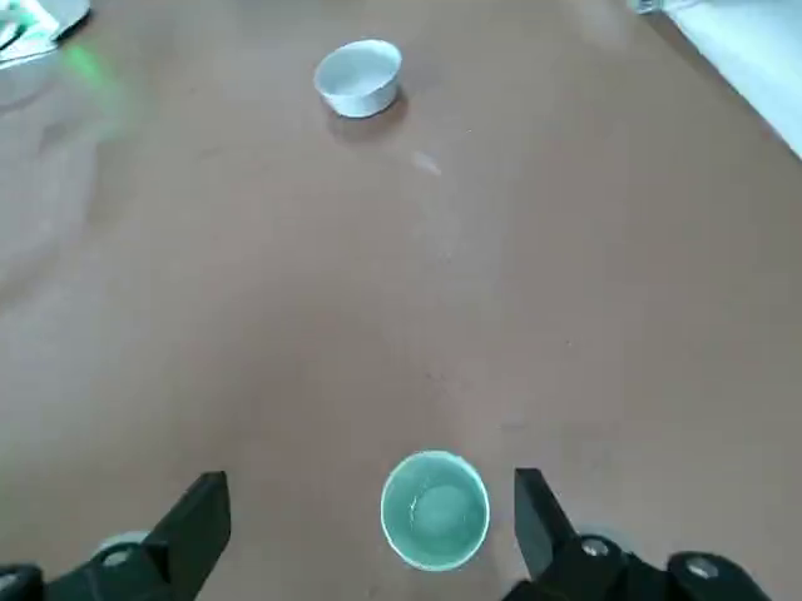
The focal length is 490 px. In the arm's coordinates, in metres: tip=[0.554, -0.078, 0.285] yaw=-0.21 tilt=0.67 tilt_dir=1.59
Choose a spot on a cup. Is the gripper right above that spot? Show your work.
Cup: pixel (435, 508)
Spot straight below the gripper: (453, 538)
Gap right in the picture ≈ -0.015 m
Gap up in the picture ≈ 0.023 m
Picture right, in the arm's axes = (cos(yaw), sin(yaw)) = (cos(-0.21), sin(-0.21)) = (0.978, -0.208)
Picture up, in the arm's axes = (-sin(yaw), cos(yaw)) = (0.208, 0.978)
Move = gap right * picture right + gap up * picture up = -0.015 * (0.978, -0.208) + 0.023 * (0.208, 0.978) = (-0.010, 0.026) m
Target = tip + move = (0.554, -0.078) + (-0.010, 0.026) = (0.544, -0.052) m
Distance to move = sqrt((-0.010)^2 + 0.026^2) = 0.028 m
Lined up (within 0.02 m)? 0.028 >= 0.02, so no
